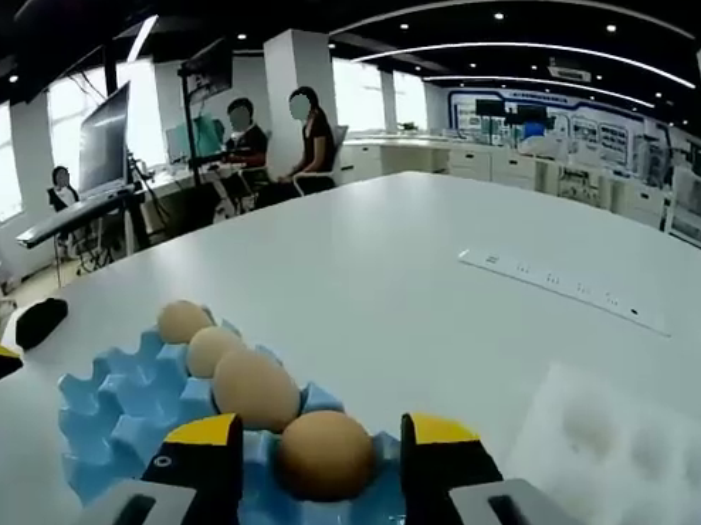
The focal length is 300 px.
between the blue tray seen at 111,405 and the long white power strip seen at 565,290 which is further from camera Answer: the long white power strip
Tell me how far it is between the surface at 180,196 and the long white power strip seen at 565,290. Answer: about 91.6 in
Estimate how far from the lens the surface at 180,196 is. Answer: about 77.3 in
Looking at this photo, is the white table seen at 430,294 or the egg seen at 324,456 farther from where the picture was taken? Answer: the white table
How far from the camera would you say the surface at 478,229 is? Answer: about 18.4 in
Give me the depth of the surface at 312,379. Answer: about 8.0 in
